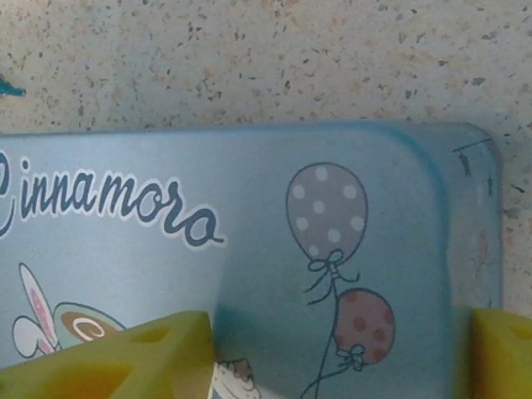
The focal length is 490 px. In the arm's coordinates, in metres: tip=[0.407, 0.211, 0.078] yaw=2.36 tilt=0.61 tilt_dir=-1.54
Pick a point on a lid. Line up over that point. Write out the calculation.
Lid: pixel (242, 248)
Going straight down, the gripper lands at: (336, 334)
Gap right in the picture ~ -0.013 m
Gap up in the picture ~ 0.018 m
Picture right, in the arm's axes = (cos(yaw), sin(yaw)) = (cos(2.36), sin(2.36)) = (-0.710, 0.704)
Picture up, in the arm's axes = (-sin(yaw), cos(yaw)) = (-0.704, -0.710)
Move = gap right * picture right + gap up * picture up = -0.013 * (-0.710, 0.704) + 0.018 * (-0.704, -0.710) = (-0.003, -0.022) m
Target = tip + move = (0.407, 0.211) + (-0.003, -0.022) = (0.404, 0.189) m
Length of the move = sqrt((-0.003)**2 + (-0.022)**2) = 0.022 m
Already lined up (within 0.02 m)? 0.022 >= 0.02, so no
